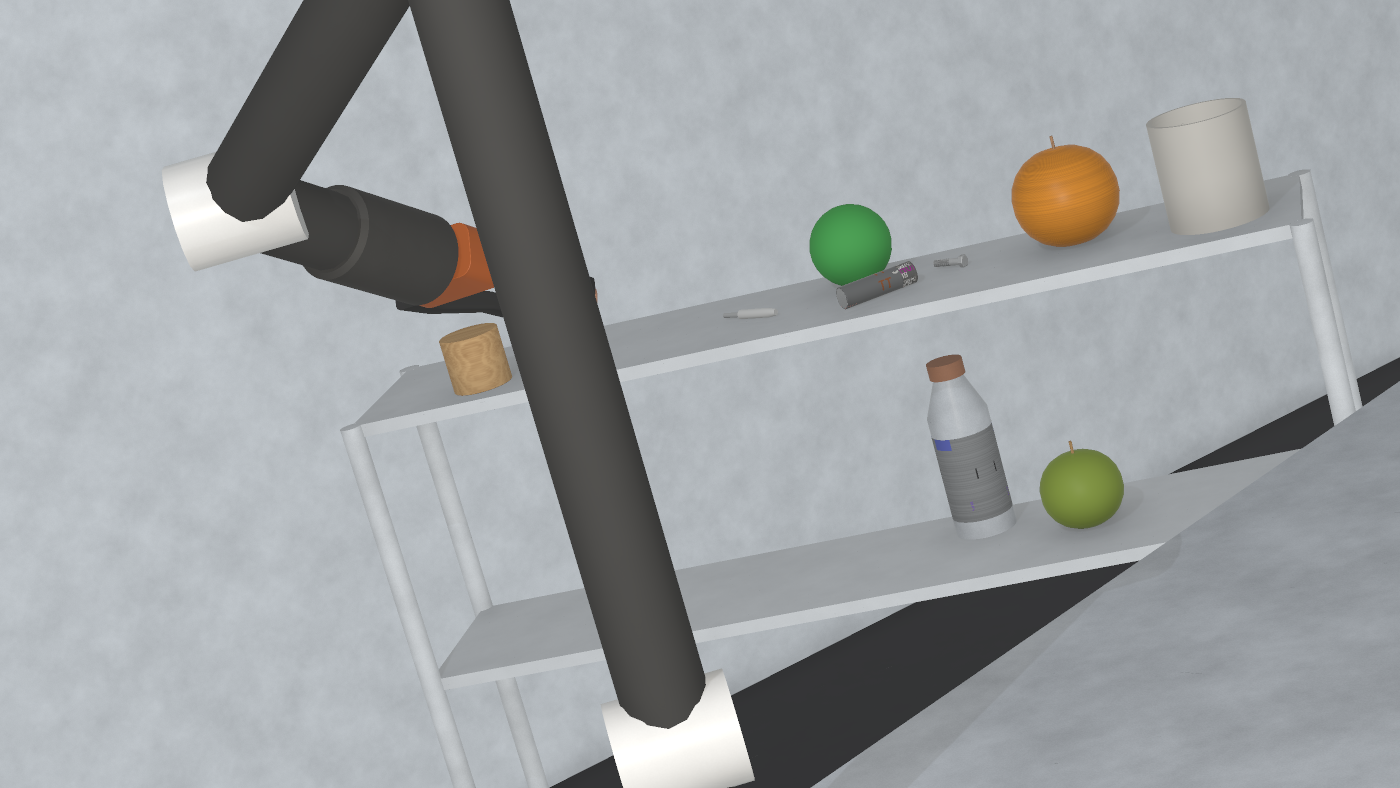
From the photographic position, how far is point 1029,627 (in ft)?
13.125

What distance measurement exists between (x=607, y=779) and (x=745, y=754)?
8.587 ft

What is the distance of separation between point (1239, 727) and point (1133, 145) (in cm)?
307.6

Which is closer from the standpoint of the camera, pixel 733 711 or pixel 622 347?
pixel 733 711

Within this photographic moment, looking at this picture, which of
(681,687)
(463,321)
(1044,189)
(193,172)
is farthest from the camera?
(463,321)

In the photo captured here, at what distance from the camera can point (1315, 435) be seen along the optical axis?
14.680 ft

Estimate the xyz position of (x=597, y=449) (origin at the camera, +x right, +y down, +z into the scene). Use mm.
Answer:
(-46, 25, 1252)

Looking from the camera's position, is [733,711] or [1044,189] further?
[1044,189]

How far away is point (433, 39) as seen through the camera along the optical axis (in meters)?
1.202

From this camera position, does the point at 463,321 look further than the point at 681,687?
Yes

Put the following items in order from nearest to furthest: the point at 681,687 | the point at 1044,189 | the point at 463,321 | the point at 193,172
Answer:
the point at 681,687 → the point at 193,172 → the point at 1044,189 → the point at 463,321

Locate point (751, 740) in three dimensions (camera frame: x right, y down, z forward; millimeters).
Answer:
(72, 485, 3873)

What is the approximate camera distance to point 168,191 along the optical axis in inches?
54.84

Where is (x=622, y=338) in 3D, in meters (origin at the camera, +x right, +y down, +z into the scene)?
(-0.064, -0.046, 2.289)

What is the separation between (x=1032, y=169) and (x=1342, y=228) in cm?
264.5

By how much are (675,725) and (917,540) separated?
1036mm

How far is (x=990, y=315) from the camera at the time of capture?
4271 millimetres

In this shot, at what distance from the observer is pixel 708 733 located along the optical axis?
4.232 ft

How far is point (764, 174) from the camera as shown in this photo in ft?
13.224

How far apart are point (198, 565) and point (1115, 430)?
1559 millimetres

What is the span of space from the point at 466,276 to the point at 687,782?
0.358 metres

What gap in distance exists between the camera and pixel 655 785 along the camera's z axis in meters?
1.292

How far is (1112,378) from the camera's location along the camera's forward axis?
441.1cm
